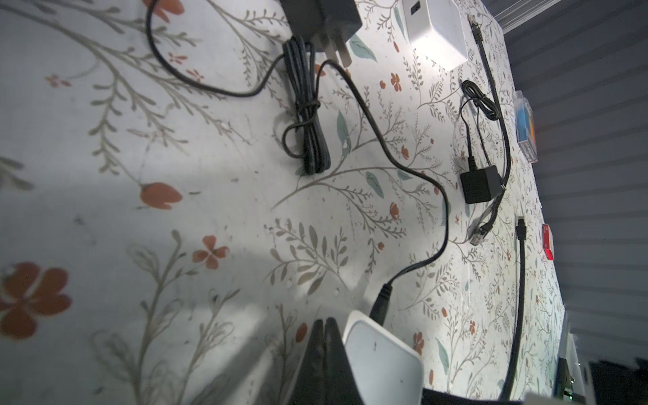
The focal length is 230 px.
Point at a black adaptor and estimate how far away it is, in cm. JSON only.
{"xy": [480, 182], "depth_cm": 25.2}
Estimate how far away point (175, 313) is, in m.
0.080
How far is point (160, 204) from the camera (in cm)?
8.1
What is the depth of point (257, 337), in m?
0.096
